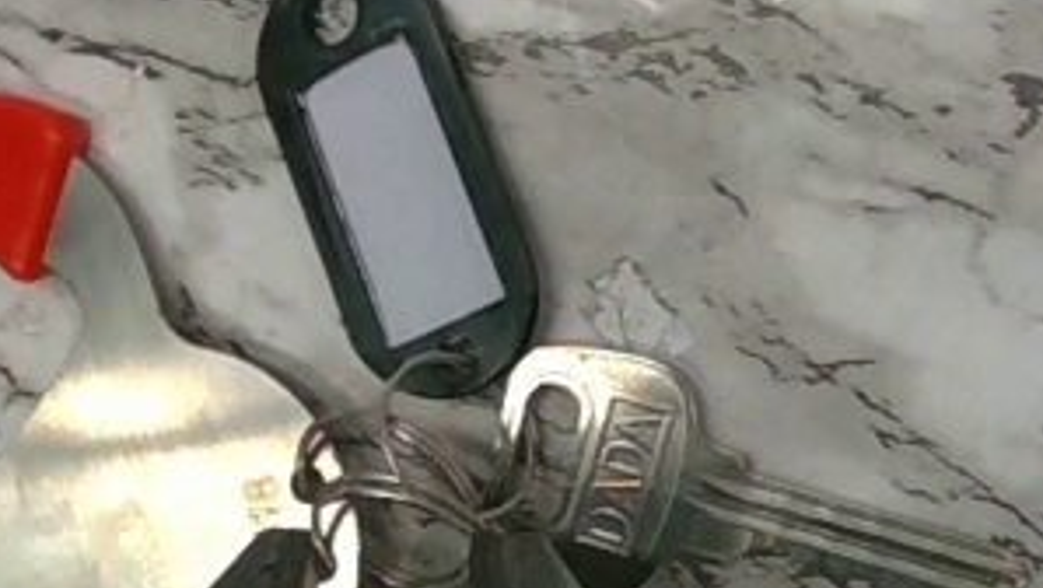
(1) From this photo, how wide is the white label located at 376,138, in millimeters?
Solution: 13 mm
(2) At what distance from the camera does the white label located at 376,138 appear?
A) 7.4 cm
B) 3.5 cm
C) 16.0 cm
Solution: C)
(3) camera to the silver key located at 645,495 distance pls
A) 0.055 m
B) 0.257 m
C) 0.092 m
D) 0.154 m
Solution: D)
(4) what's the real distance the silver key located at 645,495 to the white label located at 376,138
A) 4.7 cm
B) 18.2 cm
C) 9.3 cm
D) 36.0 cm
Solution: A)
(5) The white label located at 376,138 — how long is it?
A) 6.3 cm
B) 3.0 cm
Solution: B)
